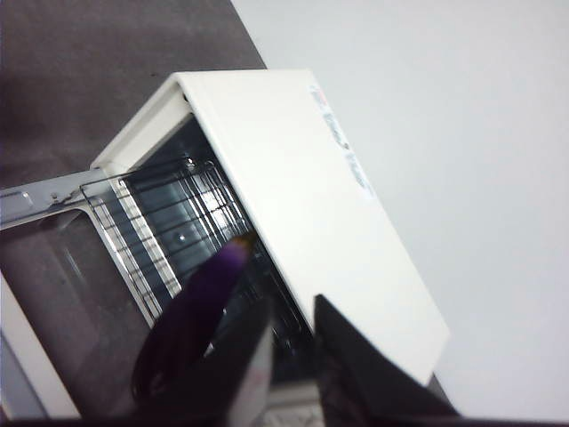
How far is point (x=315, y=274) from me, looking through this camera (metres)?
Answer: 0.336
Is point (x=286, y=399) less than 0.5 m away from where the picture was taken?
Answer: yes
